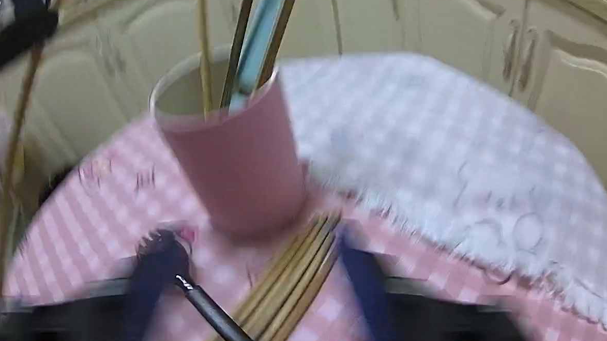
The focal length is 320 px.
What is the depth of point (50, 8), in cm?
11.1
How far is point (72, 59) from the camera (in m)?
0.952
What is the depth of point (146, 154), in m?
0.329
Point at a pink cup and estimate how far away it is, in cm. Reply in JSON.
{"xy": [239, 161], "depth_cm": 17.6}
